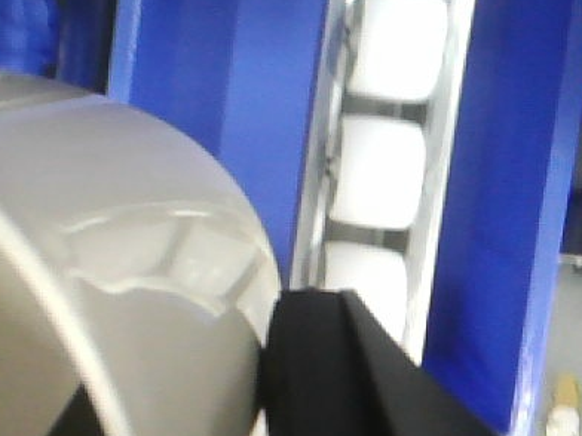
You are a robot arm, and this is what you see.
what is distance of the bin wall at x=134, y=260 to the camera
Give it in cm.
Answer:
9.0 centimetres
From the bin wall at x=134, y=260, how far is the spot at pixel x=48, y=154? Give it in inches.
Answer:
0.7 inches
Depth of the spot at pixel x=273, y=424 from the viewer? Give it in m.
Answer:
0.094 metres
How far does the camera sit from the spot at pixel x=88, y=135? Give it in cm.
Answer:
10.6 centimetres
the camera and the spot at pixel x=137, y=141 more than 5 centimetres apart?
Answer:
yes
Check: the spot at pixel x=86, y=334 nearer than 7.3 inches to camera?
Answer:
yes
